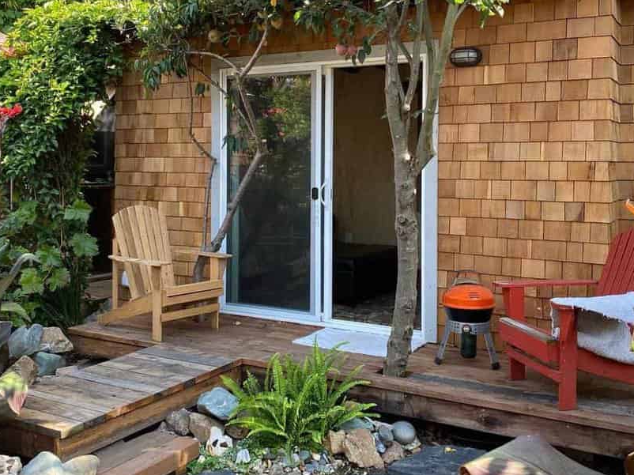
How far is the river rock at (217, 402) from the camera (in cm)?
371.3
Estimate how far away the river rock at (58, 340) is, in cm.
499.2
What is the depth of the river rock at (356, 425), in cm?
360.6
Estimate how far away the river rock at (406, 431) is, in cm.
361.3
